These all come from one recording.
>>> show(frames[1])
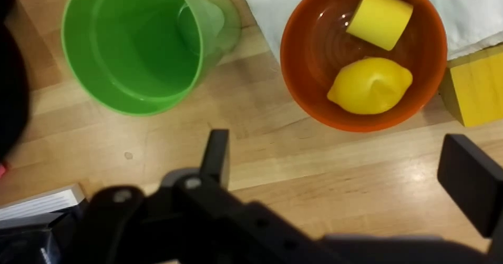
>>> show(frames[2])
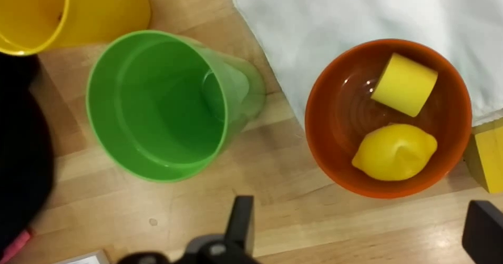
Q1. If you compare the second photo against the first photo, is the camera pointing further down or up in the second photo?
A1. up

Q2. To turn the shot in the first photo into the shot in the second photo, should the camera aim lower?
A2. no

